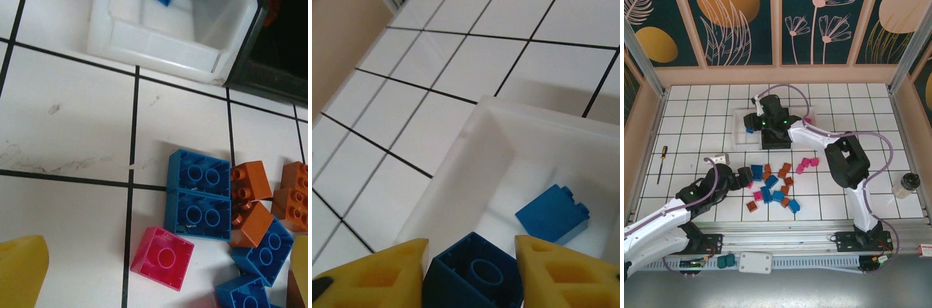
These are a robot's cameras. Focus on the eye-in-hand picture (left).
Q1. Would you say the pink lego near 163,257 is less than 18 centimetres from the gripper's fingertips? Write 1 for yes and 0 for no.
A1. 1

